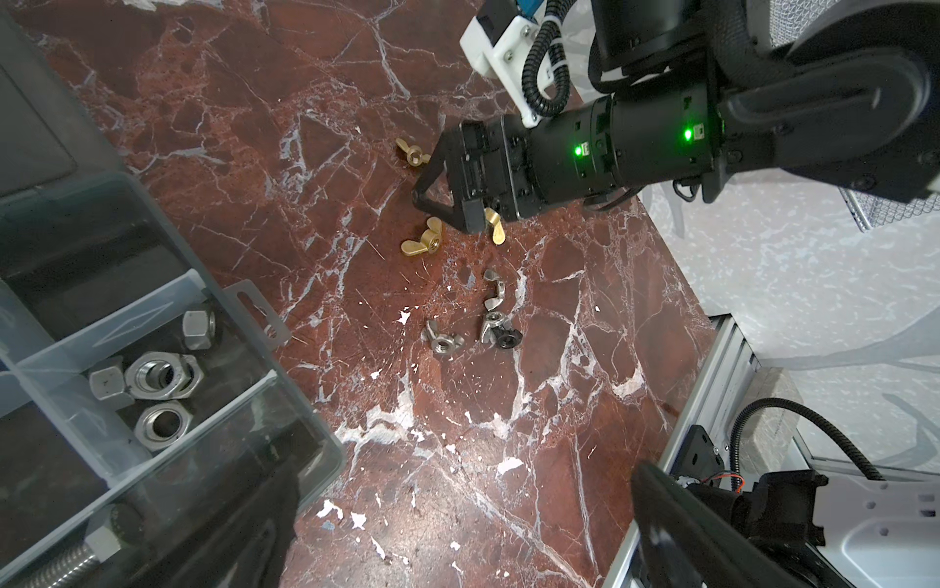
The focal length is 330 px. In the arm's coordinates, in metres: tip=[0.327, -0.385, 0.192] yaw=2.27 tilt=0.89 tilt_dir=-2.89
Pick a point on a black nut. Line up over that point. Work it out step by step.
Black nut: at (509, 338)
Where the gripper would land: (352, 437)
Gap right in the image ≈ 0.137 m
Gap up in the image ≈ 0.077 m
Image right, in the arm's axes = (cos(yaw), sin(yaw)) = (cos(2.27), sin(2.27)) = (-0.644, 0.765)
Image up, in the arm's axes = (-sin(yaw), cos(yaw)) = (-0.765, -0.644)
Move = gap right × image right + gap up × image up = 0.137 × (-0.644, 0.765) + 0.077 × (-0.765, -0.644) = (-0.147, 0.055) m
Target = tip + move = (0.327, -0.385) + (-0.147, 0.055) = (0.180, -0.330) m
Length of the move = √((-0.147)² + 0.055²) = 0.157 m
Lined up to begin with (within 0.02 m)? 0.157 ≥ 0.02, so no
